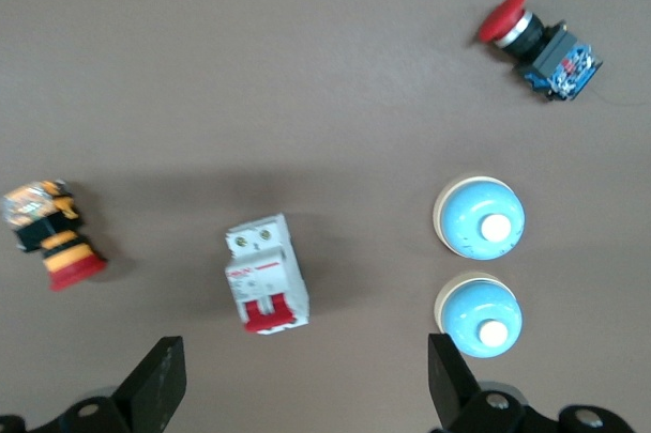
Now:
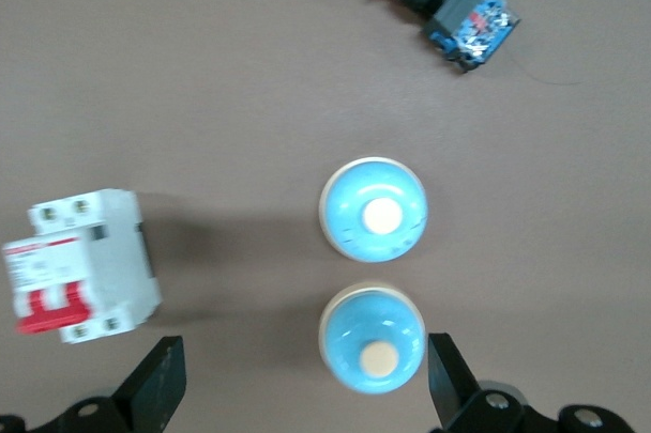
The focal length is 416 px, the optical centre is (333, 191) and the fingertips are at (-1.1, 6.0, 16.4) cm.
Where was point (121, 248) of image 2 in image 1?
[292, 263]
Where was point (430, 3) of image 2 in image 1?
[529, 52]
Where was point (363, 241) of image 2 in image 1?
[479, 246]
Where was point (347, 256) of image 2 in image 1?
[461, 255]
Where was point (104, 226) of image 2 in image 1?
[282, 248]
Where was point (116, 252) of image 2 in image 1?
[292, 267]
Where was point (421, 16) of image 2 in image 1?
[516, 59]
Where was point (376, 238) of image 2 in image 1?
[490, 244]
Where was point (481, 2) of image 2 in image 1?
[571, 50]
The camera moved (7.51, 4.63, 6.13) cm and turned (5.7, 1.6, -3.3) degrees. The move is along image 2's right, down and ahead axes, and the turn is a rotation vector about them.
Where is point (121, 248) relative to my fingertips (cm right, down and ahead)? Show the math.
Match in image 1: (292, 263)
Lens distortion: small
Without the rotation = (292, 263) rotated by (-5.7, -1.6, 3.3) degrees = (274, 304)
Parallax in x = 274 - 121 = 153 px
Pixels from centre = 274 - 333 = -59 px
Depth = (focal length · move right - pixels from centre · move ahead) / parallax = (416 · 7.51 - (-59) · 6.13) / 153 = (3124.16 - (-361.67)) / 153 = 3485.83 / 153 = 22.8 cm
Right of the camera = (x - centre x) · depth / focal length = (121 - 333) · 22.8 / 416 = -11.6 cm
Down from the camera = (y - centre y) · depth / focal length = (248 - 191) · 22.8 / 416 = 3.1 cm
Offset = (right, down, depth) - fingertips = (-11.6, 3.1, 22.8) - (-1.1, 6.0, 16.4) = (-10.5, -2.9, 6.4) cm
Would closing now pinch that exact spot? no
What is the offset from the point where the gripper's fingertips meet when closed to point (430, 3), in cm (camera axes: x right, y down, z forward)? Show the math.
Match in image 1: (529, 52)
Lens distortion: small
Without the rotation = (529, 52) rotated by (-5.7, -1.6, 3.3) degrees = (516, 109)
Parallax in y = 109 - 3 = 106 px
Pixels from centre = 109 - 191 = -82 px
Depth = (focal length · move down - pixels from centre · move ahead) / parallax = (416 · 4.63 - (-82) · 6.13) / 106 = (1926.08 - (-502.66)) / 106 = 2428.74 / 106 = 22.9 cm
Right of the camera ≈ 5.4 cm
Down from the camera ≈ -10.5 cm
Offset = (right, down, depth) - fingertips = (5.4, -10.5, 22.9) - (-1.1, 6.0, 16.4) = (6.5, -16.5, 6.5) cm
Would closing now pinch that exact spot? no
